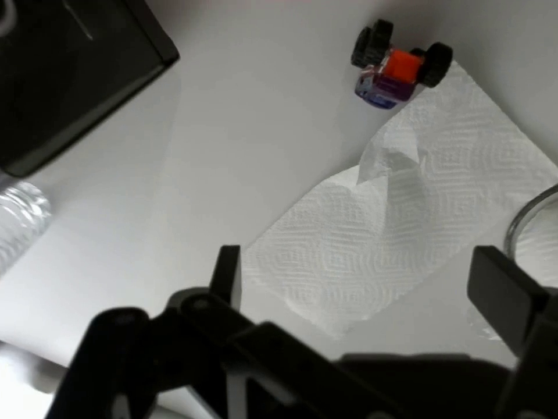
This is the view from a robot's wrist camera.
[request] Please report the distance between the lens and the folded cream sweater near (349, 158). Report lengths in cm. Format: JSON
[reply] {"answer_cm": null}
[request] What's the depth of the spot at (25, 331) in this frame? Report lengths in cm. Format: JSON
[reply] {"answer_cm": 53.4}
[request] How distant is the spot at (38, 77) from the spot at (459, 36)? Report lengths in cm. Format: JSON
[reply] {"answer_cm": 28.8}
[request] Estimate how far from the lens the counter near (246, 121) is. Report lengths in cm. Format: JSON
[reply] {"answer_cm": 37.3}
